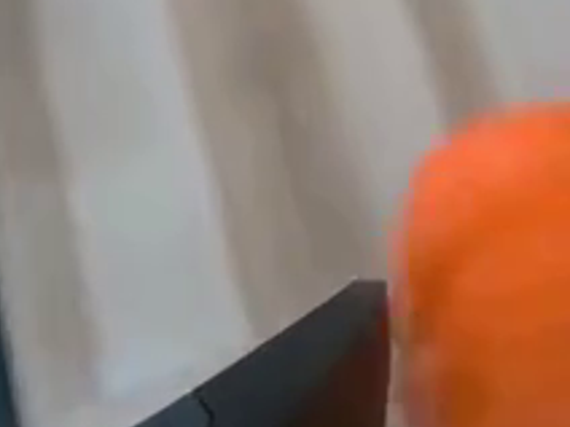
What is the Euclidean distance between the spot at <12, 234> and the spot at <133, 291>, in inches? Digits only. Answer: 1.3
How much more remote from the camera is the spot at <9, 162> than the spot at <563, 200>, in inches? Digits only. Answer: 4.0
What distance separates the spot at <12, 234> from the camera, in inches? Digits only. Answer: 7.4
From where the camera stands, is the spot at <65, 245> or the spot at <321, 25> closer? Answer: spot at <321, 25>
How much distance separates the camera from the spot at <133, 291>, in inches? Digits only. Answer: 6.6
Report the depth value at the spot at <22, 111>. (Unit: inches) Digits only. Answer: 7.4
